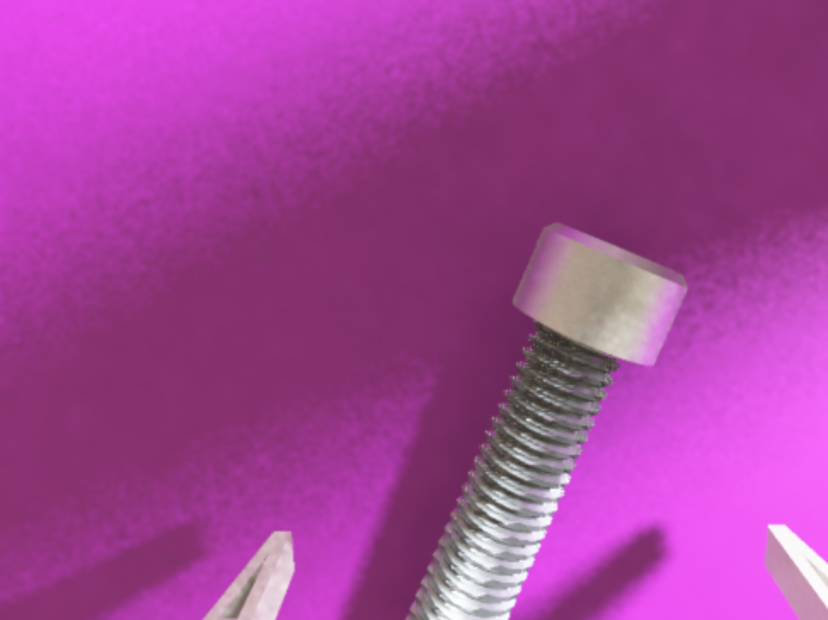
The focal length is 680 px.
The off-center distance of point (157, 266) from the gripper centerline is 0.088 metres left.
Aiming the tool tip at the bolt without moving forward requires 0.001 metres left and 0.015 metres up.
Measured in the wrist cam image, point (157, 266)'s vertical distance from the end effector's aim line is 0.046 metres up.
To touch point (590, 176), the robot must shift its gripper 0.015 metres right, 0.069 metres up and 0.036 metres forward.
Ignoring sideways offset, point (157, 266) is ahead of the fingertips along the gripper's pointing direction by 0.045 metres.
